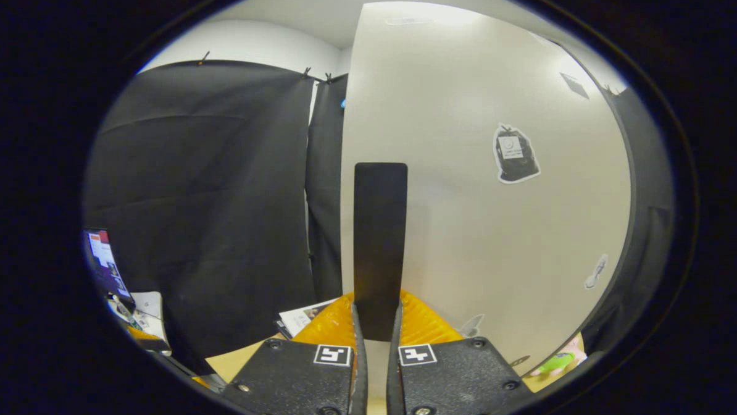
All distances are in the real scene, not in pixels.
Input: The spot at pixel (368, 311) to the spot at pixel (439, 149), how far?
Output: Approximately 14.1 centimeters.
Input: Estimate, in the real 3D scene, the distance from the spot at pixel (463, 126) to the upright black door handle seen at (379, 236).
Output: Approximately 11.5 centimeters.
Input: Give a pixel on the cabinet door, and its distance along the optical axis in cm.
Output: (472, 174), 13.1 centimeters
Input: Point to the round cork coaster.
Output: Round cork coaster not visible.
